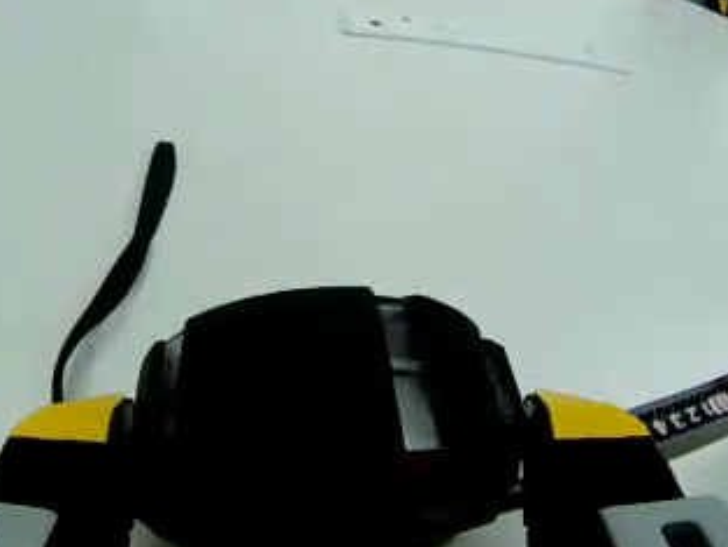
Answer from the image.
Question: Quick one: point (524, 359) nearer the lens than point (317, 5)? Yes or no?
Answer: yes

Question: Quick one: point (438, 250) nearer the lens than point (291, 131)? Yes or no?
Answer: yes

Question: Quick one: point (96, 124) nearer the lens than point (680, 192)? Yes or no?
Answer: yes

Question: What is the distance between the camera and point (1, 140)? Tell me briefly.
Answer: Approximately 9.1 inches.

Question: Please compute the straight-line distance between point (680, 192) and point (96, 124). Tell me briefly.
Answer: 15.5 inches or so.

Question: Give the 3D distance separating point (291, 131) and point (524, 359). Tell me briefly.
Answer: My estimate is 7.1 inches.

Question: How far do you reckon point (1, 140) is from point (438, 250)? Tell me briefly.
Answer: About 10.3 inches.

